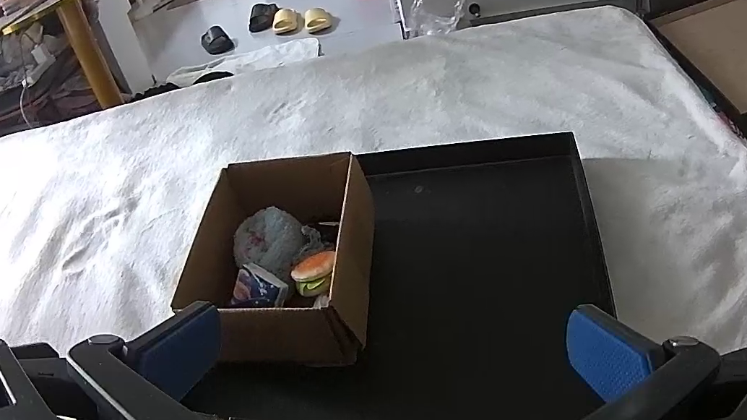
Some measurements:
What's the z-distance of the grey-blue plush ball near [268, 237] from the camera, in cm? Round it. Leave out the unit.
49
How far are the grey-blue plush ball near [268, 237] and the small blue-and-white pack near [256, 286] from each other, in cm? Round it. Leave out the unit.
6
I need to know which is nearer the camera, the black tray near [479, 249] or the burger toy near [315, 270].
burger toy
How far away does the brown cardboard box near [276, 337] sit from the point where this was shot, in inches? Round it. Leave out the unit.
16
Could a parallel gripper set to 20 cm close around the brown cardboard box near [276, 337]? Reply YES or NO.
YES
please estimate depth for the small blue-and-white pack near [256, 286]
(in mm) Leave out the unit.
452
